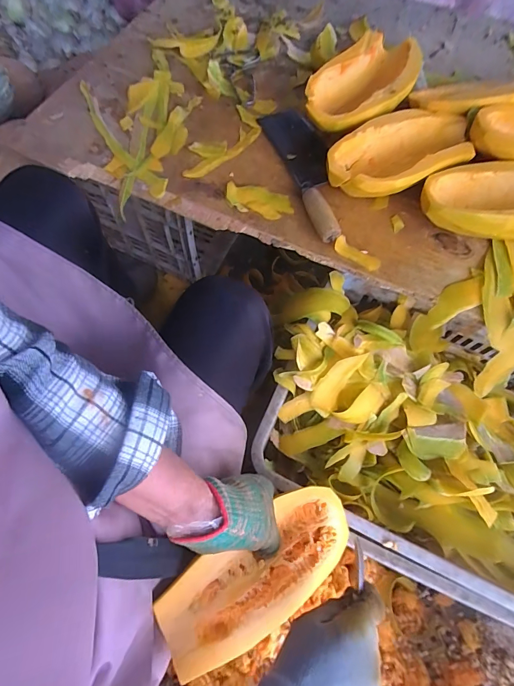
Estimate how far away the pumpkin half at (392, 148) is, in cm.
53.2
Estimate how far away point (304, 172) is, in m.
0.527
